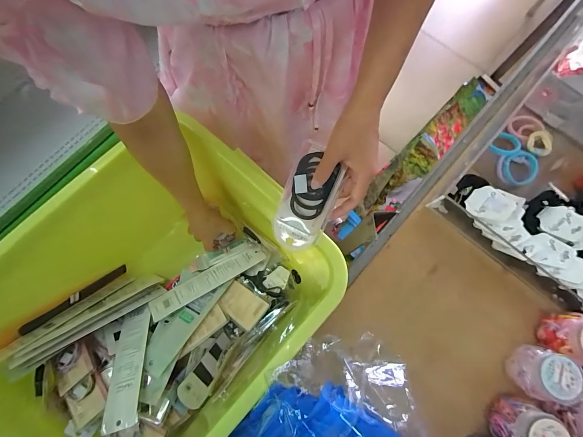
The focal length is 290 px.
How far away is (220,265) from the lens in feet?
2.078

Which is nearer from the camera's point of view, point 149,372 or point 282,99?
point 282,99

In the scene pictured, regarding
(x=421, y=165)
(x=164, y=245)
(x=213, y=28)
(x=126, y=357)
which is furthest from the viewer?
(x=421, y=165)

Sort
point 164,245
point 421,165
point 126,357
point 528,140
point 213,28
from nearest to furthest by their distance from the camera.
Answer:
point 213,28
point 528,140
point 126,357
point 164,245
point 421,165

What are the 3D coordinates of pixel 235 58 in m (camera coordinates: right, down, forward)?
(-0.073, -0.203, 0.374)

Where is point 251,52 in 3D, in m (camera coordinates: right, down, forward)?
(-0.050, -0.202, 0.359)

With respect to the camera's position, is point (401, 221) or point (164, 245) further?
point (164, 245)

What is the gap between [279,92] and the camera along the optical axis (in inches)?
16.12

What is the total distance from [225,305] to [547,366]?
1.618 ft

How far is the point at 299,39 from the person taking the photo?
1.172 feet

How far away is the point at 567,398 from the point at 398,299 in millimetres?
198

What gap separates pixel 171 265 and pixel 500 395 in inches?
24.97

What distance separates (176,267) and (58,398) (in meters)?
0.311

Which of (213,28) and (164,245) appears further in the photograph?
(164,245)

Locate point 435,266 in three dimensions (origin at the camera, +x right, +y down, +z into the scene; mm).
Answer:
(209, 71, 432)

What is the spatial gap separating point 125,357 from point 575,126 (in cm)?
84.6

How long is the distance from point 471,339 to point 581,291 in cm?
15.3

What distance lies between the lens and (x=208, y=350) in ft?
1.860

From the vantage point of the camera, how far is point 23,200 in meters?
0.960

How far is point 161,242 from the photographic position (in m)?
0.658

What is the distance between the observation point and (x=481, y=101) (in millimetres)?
1147

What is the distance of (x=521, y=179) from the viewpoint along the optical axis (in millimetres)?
456

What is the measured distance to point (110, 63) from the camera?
23.4 centimetres
